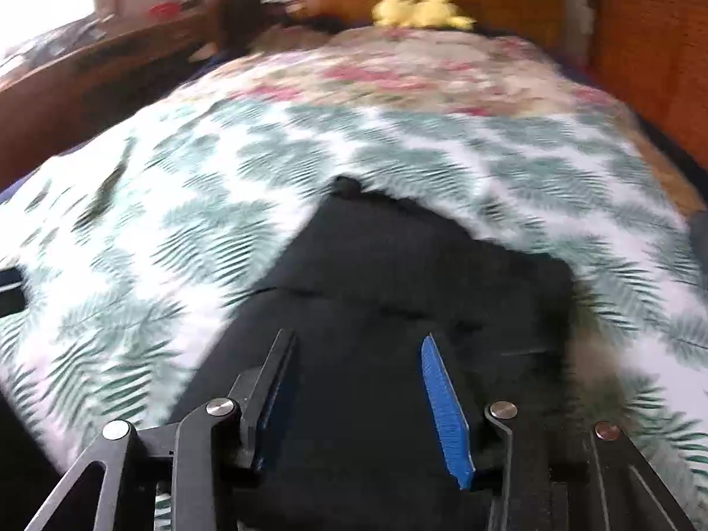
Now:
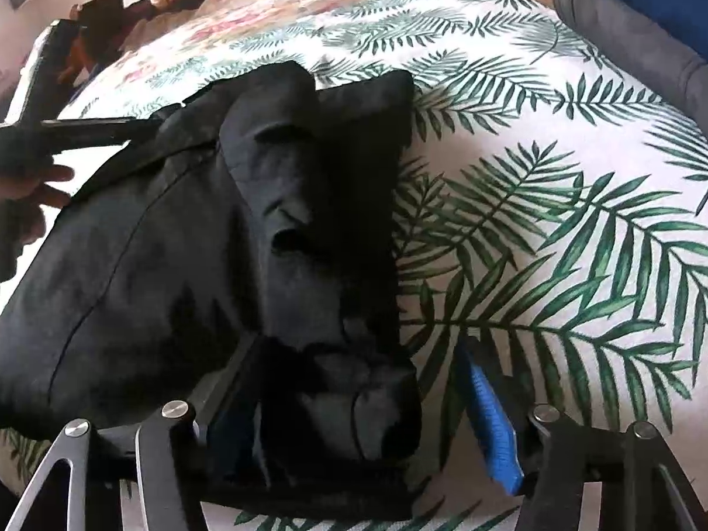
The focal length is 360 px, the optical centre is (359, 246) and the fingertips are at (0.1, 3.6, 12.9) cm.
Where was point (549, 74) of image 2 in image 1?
[668, 300]
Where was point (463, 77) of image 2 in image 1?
[606, 275]
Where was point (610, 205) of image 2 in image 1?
[672, 437]
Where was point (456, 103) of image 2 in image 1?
[597, 304]
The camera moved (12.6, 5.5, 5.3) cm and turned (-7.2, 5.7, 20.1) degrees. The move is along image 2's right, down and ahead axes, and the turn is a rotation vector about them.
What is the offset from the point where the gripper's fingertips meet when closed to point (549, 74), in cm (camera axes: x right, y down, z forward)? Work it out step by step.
Same point in image 1: (668, 300)
Lens distortion: too large to triangulate
Depth ≈ 24.3 cm
Right of the camera ≈ 15.8 cm
Down from the camera ≈ -14.3 cm
From the fingertips = (right, down, depth) - fingertips = (15.8, -14.3, 24.3) - (0.1, 3.6, 12.9) = (15.7, -17.9, 11.4) cm
Between the fingers? no
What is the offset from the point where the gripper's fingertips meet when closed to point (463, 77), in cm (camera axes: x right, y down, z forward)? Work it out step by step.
Same point in image 1: (606, 275)
Lens distortion: too large to triangulate
Depth ≈ 28.6 cm
Right of the camera ≈ 9.3 cm
Down from the camera ≈ -15.1 cm
From the fingertips = (right, down, depth) - fingertips = (9.3, -15.1, 28.6) - (0.1, 3.6, 12.9) = (9.2, -18.7, 15.7) cm
Between the fingers? no
